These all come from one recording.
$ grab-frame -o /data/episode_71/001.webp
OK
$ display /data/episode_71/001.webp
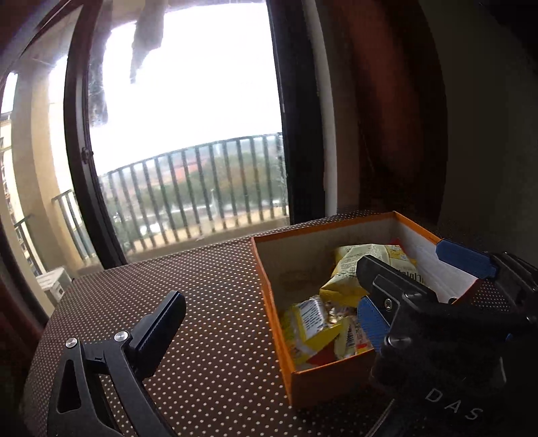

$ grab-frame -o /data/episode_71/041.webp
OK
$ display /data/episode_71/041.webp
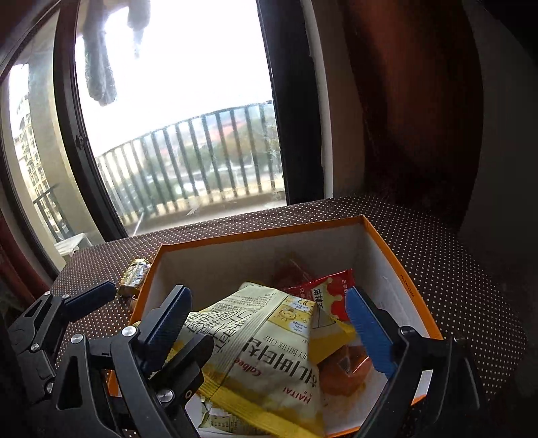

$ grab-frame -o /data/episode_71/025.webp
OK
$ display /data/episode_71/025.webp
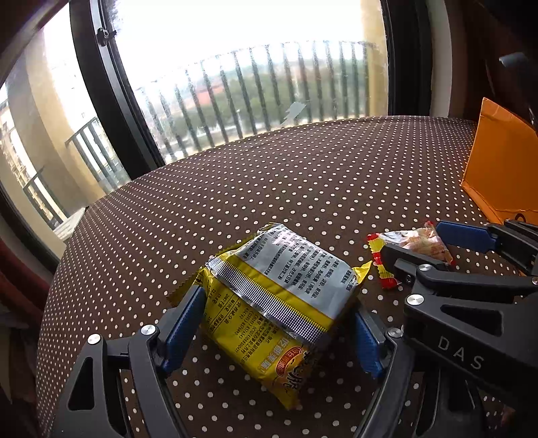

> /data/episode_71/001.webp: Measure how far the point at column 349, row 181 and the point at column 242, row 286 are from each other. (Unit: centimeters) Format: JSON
{"answer_cm": 51.7}
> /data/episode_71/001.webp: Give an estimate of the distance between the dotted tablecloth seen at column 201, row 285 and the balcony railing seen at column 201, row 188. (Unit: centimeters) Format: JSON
{"answer_cm": 40.6}
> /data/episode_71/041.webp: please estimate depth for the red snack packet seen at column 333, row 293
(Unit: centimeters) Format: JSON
{"answer_cm": 20.0}
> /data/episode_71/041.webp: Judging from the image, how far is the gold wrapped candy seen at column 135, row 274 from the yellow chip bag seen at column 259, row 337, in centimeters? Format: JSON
{"answer_cm": 35.5}
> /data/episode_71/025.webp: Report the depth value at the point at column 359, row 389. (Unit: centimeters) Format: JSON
{"answer_cm": 8.3}
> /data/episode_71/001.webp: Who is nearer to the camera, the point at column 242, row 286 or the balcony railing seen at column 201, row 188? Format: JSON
{"answer": "point at column 242, row 286"}
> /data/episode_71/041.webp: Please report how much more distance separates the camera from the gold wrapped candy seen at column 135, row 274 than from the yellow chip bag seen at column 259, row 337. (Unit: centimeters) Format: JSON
{"answer_cm": 23.1}
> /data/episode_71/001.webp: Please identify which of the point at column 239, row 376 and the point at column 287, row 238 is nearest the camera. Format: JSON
{"answer": "point at column 239, row 376"}
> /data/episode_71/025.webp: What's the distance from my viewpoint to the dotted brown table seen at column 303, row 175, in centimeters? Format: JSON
{"answer_cm": 21.6}
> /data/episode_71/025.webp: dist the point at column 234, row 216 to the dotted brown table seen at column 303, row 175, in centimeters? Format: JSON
{"answer_cm": 8.6}
